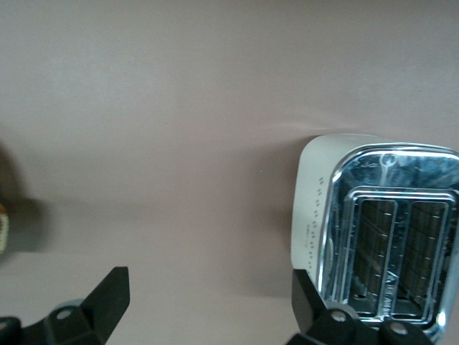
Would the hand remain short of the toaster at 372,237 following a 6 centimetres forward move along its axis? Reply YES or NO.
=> YES.
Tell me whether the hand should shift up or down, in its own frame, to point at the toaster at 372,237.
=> Down.
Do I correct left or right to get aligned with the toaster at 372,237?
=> Right.
